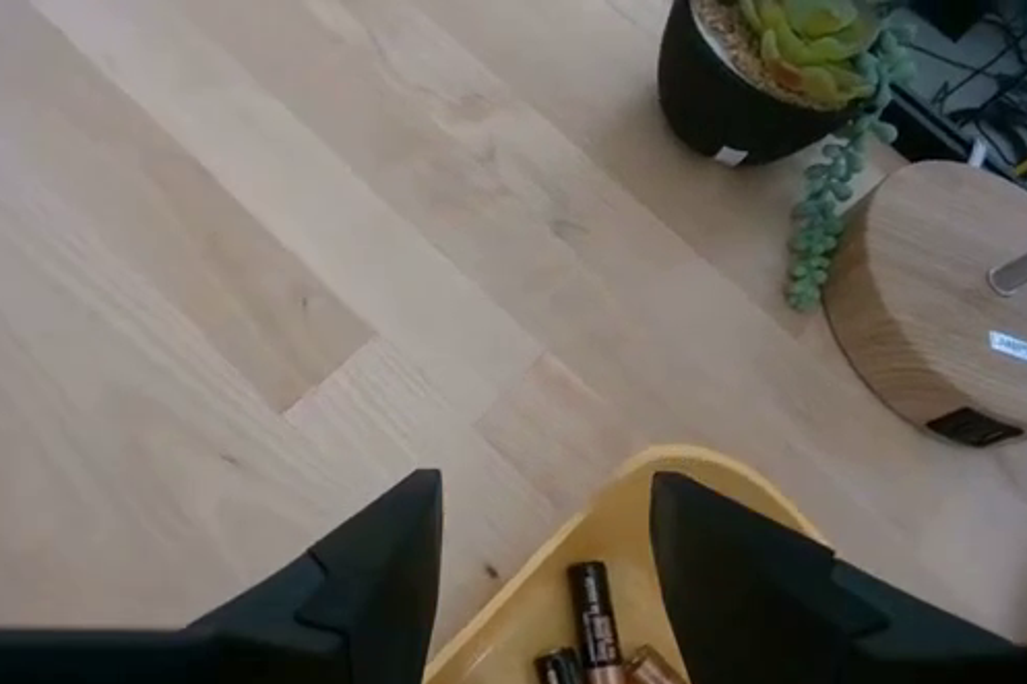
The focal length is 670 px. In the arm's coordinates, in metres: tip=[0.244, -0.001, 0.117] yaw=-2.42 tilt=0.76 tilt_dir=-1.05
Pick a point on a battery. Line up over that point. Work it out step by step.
Battery: at (587, 575)
Where the gripper would land: (446, 571)
Offset right in the image ≈ 0.048 m
Offset up in the image ≈ -0.002 m
Image right, in the arm's axes = (cos(yaw), sin(yaw)) = (cos(-2.42), sin(-2.42)) = (-0.751, -0.661)
Image up, in the arm's axes = (-sin(yaw), cos(yaw)) = (0.661, -0.751)
Move = offset right × image right + offset up × image up = 0.048 × (-0.751, -0.661) + (-0.002) × (0.661, -0.751) = (-0.037, -0.030) m
Target = tip + move = (0.244, -0.001) + (-0.037, -0.030) = (0.207, -0.031) m
Distance to move = √((-0.037)² + (-0.030)²) = 0.048 m
Lined up to begin with (within 0.02 m)? 0.048 ≥ 0.02, so no
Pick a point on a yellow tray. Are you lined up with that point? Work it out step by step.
Yellow tray: at (480, 668)
Where the gripper would land: (446, 571)
Offset right in the image ≈ 0.012 m
Offset up in the image ≈ -0.032 m
Image right, in the arm's axes = (cos(yaw), sin(yaw)) = (cos(-2.42), sin(-2.42)) = (-0.751, -0.661)
Image up, in the arm's axes = (-sin(yaw), cos(yaw)) = (0.661, -0.751)
Move = offset right × image right + offset up × image up = 0.012 × (-0.751, -0.661) + (-0.032) × (0.661, -0.751) = (-0.030, 0.016) m
Target = tip + move = (0.244, -0.001) + (-0.030, 0.016) = (0.214, 0.015) m
Distance to move = √((-0.030)² + 0.016²) = 0.034 m
Lined up (within 0.02 m)? 0.034 ≥ 0.02, so no
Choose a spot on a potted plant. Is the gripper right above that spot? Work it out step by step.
Potted plant: at (780, 69)
Where the gripper would land: (446, 571)
Offset right in the image ≈ 0.123 m
Offset up in the image ≈ 0.190 m
Image right, in the arm's axes = (cos(yaw), sin(yaw)) = (cos(-2.42), sin(-2.42)) = (-0.751, -0.661)
Image up, in the arm's axes = (-sin(yaw), cos(yaw)) = (0.661, -0.751)
Move = offset right × image right + offset up × image up = 0.123 × (-0.751, -0.661) + 0.190 × (0.661, -0.751) = (0.033, -0.224) m
Target = tip + move = (0.244, -0.001) + (0.033, -0.224) = (0.277, -0.225) m
Distance to move = √(0.033² + (-0.224)²) = 0.226 m
Lined up (within 0.02 m)? 0.226 ≥ 0.02, so no
